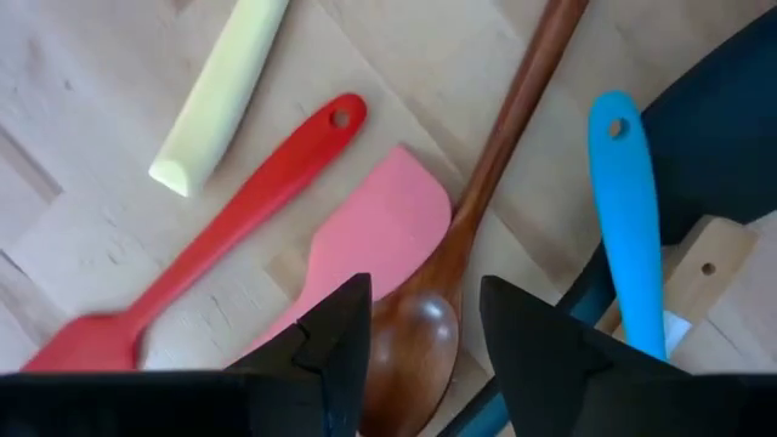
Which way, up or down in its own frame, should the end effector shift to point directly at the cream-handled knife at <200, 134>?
up
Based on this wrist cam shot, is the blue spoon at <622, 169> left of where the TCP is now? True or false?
False.
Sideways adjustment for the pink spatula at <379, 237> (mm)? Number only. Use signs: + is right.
-15
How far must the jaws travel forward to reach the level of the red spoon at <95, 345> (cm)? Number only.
5
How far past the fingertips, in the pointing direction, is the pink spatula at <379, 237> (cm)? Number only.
4
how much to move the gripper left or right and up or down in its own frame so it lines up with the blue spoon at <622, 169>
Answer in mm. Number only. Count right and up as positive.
57, 31
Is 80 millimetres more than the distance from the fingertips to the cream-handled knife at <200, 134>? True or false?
False.
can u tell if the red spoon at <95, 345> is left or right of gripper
left
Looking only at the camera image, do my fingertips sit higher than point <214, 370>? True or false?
True.
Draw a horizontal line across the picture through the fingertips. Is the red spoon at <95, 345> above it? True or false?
False.
